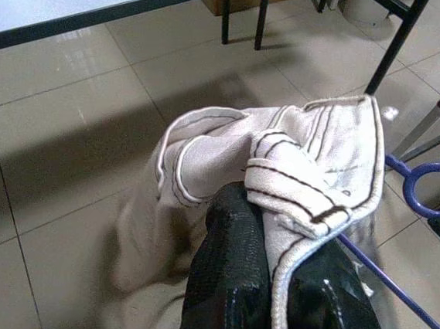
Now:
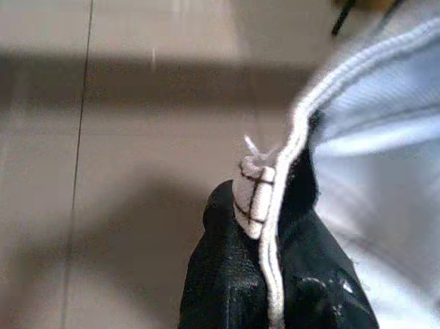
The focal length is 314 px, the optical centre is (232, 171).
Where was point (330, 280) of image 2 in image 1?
on the gripper
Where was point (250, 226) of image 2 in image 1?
moved
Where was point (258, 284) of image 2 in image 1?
on the gripper
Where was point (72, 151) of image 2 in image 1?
[18, 256]
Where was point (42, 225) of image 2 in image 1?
out of view
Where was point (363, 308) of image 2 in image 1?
on the gripper
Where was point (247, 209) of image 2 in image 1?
moved
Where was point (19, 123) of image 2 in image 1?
out of view
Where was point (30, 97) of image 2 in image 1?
out of view
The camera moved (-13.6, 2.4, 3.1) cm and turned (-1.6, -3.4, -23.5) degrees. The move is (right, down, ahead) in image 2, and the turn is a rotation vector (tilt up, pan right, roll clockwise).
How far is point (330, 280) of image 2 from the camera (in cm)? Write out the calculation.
Match in image 1: it moves with the camera, so can't triangulate
Depth ≈ 5.7 cm
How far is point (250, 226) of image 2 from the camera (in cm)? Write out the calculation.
Match in image 1: it moved, so can't triangulate
Depth ≈ 6.2 cm
